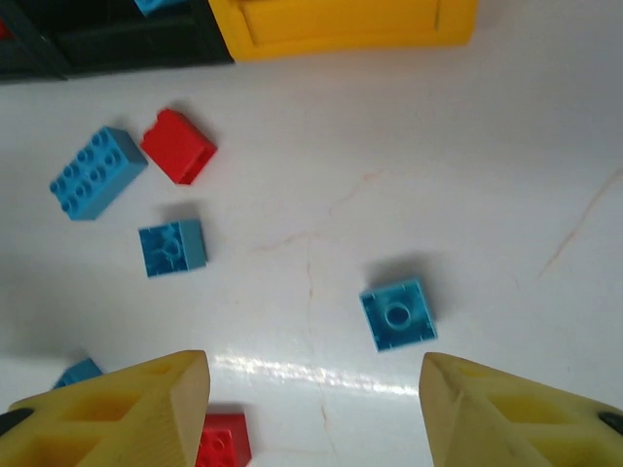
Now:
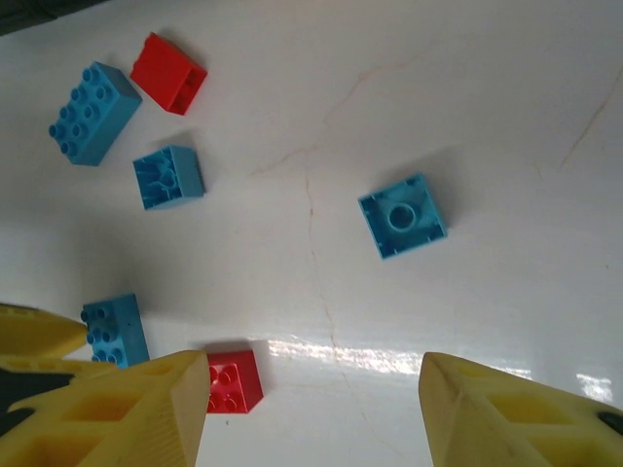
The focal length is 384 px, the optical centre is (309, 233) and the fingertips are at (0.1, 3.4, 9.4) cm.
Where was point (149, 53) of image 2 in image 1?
[161, 127]
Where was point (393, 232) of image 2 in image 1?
[389, 327]
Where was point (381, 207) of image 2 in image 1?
[380, 305]
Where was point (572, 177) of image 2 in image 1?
[545, 291]
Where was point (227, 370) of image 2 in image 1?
[220, 435]
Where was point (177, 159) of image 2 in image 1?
[184, 232]
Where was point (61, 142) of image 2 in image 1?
[62, 199]
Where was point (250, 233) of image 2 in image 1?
[250, 306]
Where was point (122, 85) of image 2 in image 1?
[130, 151]
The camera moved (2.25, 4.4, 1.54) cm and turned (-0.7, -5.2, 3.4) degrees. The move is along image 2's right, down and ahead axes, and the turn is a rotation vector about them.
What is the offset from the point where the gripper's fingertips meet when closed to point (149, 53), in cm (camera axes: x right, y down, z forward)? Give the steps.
In image 1: (161, 127)
Lens distortion: small
With the camera's turn undone = (161, 127) rotated by (0.7, 5.2, -3.4) degrees = (193, 133)
Shift in y = 133 - 53 = 80 px
Pixels from centre = 133 - 233 = -100 px
Depth = (focal length · move down - pixels from centre · move ahead) / shift = (384 · 4.4 - (-100) · 1.54) / 80 = (1689.6 - (-154)) / 80 = 1843.6 / 80 = 23.0 cm
Right of the camera ≈ -9.7 cm
Down from the camera ≈ -10.9 cm
Offset = (right, down, depth) - fingertips = (-9.7, -10.9, 23.0) - (0.1, 3.4, 9.4) = (-9.8, -14.3, 13.6) cm
Is that point where the fingertips would close? no
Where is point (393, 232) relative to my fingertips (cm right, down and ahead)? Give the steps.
In image 1: (389, 327)
Lens distortion: small
With the camera's turn undone = (389, 327) rotated by (0.7, 5.2, -3.4) degrees = (431, 318)
Shift in y = 318 - 232 = 86 px
Pixels from centre = 318 - 233 = 85 px
Depth = (focal length · move down - pixels from centre · move ahead) / shift = (384 · 4.4 - 85 · 1.54) / 86 = (1689.6 - 130.9) / 86 = 1558.7 / 86 = 18.1 cm
Right of the camera = (x - centre x) · depth / focal length = (393 - 309) · 18.1 / 384 = 4.0 cm
Down from the camera = (y - centre y) · depth / focal length = (232 - 233) · 18.1 / 384 = 0.0 cm
Offset = (right, down, depth) - fingertips = (4.0, 0.0, 18.1) - (0.1, 3.4, 9.4) = (3.9, -3.4, 8.7) cm
Is that point where the fingertips would close? no
